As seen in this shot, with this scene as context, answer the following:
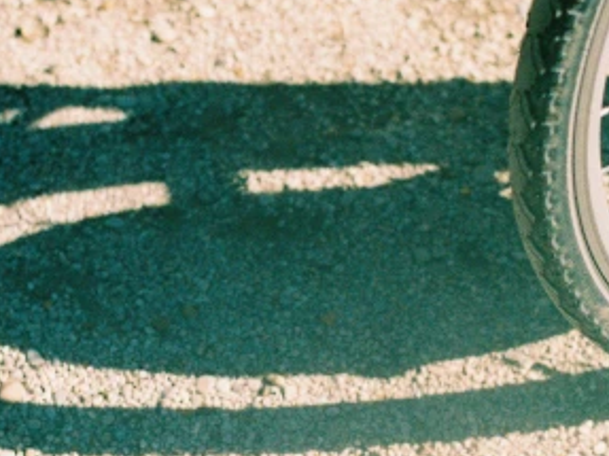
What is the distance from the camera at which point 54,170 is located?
2791mm

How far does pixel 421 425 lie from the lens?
2.46 metres

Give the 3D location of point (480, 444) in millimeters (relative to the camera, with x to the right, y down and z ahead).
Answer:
(354, 438, 2445)

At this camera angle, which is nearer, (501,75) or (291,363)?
(291,363)

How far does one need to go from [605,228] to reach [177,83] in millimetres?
1245

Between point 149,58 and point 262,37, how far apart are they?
0.94 ft

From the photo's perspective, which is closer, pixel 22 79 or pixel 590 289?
pixel 590 289

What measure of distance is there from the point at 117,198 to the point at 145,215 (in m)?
0.08

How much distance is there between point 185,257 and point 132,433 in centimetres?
44

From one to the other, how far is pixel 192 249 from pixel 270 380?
370 millimetres

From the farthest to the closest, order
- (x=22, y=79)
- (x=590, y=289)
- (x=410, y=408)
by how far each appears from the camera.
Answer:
1. (x=22, y=79)
2. (x=410, y=408)
3. (x=590, y=289)

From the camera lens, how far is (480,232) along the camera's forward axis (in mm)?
2735

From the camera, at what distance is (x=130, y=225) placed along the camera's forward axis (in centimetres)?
271

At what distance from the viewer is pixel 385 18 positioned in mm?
3084

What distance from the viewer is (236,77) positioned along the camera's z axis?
116 inches

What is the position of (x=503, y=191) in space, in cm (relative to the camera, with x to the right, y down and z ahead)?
(46, -8, 282)

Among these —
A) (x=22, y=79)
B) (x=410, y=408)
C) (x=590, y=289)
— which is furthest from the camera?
(x=22, y=79)

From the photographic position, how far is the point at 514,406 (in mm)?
2494

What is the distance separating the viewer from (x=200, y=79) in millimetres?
2945

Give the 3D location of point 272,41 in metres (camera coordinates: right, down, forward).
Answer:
(-0.08, -0.47, 3.02)

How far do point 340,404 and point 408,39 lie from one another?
1.02 metres

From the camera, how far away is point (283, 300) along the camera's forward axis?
2.61 meters
